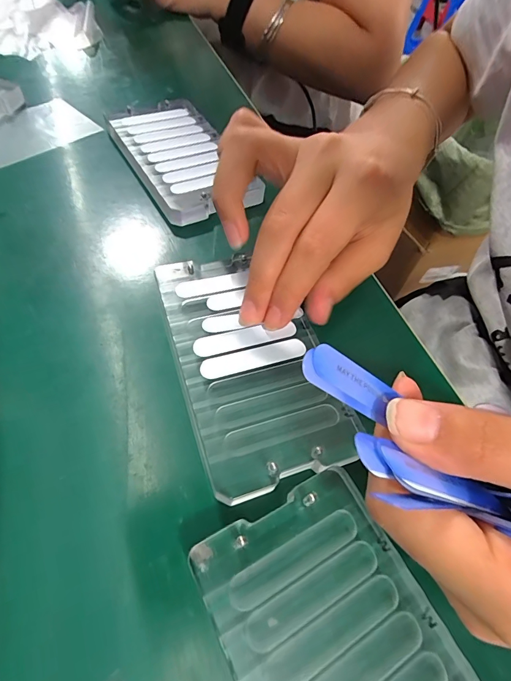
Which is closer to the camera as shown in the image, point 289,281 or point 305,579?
point 305,579

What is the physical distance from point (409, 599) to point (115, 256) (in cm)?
21.1

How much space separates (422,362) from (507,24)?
0.760 feet

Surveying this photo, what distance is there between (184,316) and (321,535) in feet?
0.373

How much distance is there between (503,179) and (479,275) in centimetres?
9.2

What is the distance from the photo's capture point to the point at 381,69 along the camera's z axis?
416 mm

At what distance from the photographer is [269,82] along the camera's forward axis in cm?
51.6

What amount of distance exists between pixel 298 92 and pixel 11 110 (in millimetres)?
380

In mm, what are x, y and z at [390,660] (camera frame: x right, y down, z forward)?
(44, 104, 122)

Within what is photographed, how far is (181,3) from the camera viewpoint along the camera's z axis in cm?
40.9

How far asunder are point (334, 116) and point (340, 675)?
62.2 cm

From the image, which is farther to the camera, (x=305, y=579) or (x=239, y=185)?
(x=239, y=185)

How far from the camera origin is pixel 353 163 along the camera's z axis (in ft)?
0.537

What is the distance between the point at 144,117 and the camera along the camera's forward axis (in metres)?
0.273

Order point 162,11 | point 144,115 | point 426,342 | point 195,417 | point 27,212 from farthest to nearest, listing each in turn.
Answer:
point 162,11 → point 426,342 → point 144,115 → point 27,212 → point 195,417

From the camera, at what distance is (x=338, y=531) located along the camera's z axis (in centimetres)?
14.0

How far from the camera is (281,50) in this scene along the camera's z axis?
17.20 inches

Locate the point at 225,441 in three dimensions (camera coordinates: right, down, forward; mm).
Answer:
(-12, 42, 153)

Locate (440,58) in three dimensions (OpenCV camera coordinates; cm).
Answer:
(14.8, -22.6, 29.8)

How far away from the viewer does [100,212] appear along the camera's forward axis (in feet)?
0.753

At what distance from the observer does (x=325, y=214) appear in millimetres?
162

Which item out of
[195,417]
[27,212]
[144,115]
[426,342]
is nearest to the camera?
[195,417]

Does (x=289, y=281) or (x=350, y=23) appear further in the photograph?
(x=350, y=23)
